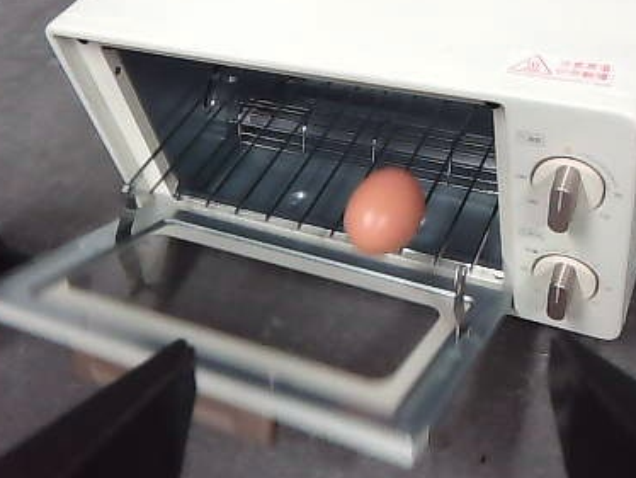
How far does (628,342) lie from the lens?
0.482 meters

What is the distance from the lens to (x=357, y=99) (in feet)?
2.004

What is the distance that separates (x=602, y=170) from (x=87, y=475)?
320 mm

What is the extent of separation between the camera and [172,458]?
114mm

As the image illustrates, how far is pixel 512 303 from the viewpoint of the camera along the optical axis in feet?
1.570

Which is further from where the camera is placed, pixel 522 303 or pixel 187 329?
pixel 187 329

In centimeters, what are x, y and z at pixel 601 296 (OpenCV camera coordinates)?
(16.0, 3.3, 42.9)

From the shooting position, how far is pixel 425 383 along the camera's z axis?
0.424 meters

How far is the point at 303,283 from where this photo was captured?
567 millimetres

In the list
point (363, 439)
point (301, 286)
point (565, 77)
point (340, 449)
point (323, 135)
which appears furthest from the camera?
point (323, 135)

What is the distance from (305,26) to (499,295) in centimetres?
20.3

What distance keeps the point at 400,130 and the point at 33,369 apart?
0.320 m

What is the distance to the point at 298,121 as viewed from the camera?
63.7 cm

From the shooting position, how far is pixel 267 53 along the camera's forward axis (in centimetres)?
41.2

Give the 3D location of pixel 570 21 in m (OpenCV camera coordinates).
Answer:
(0.130, -0.112, 0.380)

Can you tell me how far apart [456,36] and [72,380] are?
1.151 feet

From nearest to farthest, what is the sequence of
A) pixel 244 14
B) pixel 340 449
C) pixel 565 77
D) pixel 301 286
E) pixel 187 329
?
pixel 565 77 → pixel 244 14 → pixel 340 449 → pixel 187 329 → pixel 301 286

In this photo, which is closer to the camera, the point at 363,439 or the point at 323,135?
the point at 363,439

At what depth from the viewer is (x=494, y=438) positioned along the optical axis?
0.459 m

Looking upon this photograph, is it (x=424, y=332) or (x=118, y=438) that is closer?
(x=118, y=438)

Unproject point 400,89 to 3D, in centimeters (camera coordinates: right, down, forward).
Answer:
(4.2, -7.6, 38.2)

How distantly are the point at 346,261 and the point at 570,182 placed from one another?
200 millimetres

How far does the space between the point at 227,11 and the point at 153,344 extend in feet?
0.666
